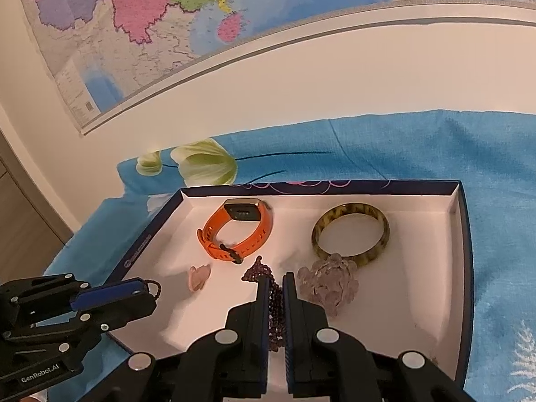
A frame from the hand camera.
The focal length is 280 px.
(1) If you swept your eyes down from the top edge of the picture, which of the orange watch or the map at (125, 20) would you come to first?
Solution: the map
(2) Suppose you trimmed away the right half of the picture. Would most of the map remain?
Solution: yes
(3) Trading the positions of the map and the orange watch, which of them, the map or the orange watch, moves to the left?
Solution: the orange watch
